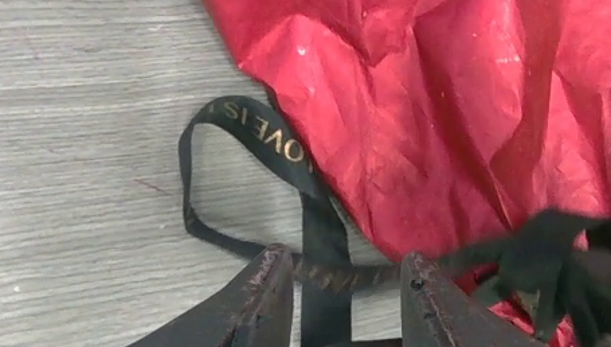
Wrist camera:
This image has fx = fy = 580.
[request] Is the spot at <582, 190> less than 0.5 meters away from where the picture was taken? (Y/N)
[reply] Y.
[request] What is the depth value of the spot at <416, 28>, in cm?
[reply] Around 24.5 centimeters.
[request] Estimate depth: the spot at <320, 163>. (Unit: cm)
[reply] Around 26.5 centimeters.
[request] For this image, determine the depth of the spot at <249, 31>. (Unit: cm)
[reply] Around 24.9 centimeters.
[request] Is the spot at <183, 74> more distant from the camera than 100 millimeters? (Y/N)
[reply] Y.
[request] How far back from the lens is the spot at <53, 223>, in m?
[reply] Around 0.256 meters.
